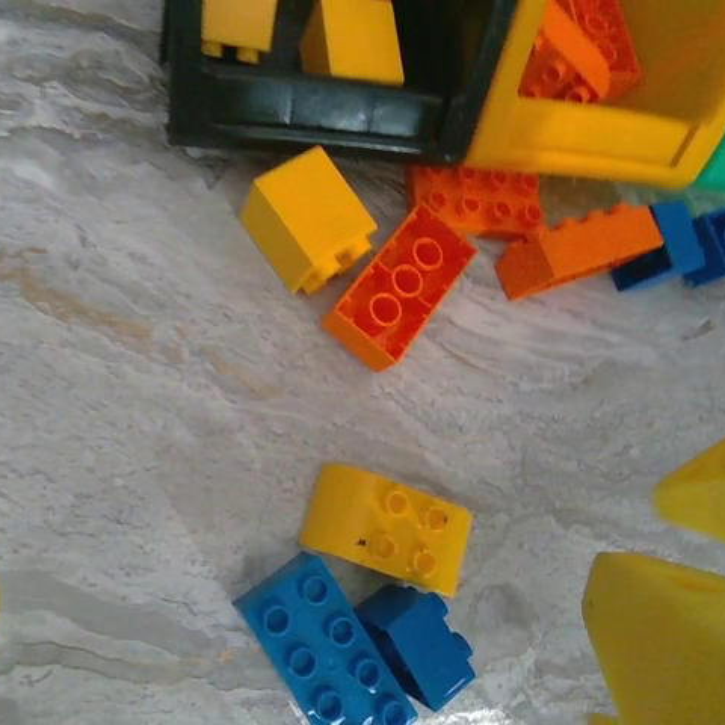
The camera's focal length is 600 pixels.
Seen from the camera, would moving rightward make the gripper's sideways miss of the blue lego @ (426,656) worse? No
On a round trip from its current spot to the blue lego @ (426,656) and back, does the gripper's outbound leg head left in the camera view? No
